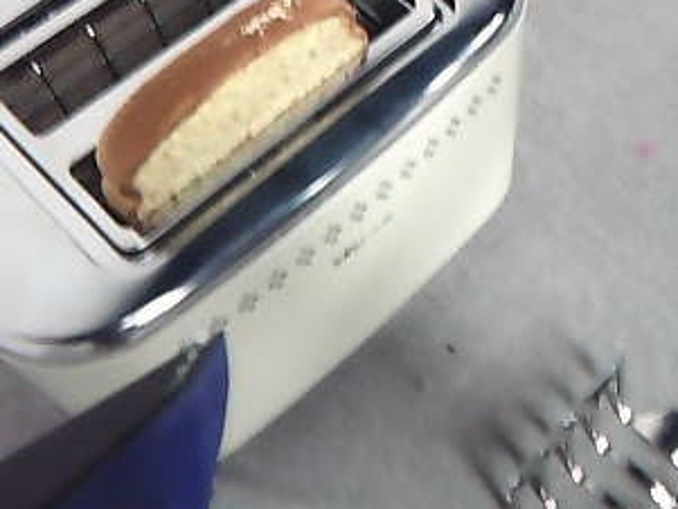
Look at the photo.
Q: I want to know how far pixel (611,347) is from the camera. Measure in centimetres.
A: About 51.6 centimetres.
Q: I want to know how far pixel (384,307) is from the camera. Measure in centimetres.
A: About 50.1 centimetres.
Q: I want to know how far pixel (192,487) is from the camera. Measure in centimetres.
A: About 12.3 centimetres.
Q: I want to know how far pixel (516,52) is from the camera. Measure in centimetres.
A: About 42.1 centimetres.
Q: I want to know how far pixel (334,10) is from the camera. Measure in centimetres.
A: About 35.7 centimetres.
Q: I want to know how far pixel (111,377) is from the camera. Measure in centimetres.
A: About 37.7 centimetres.
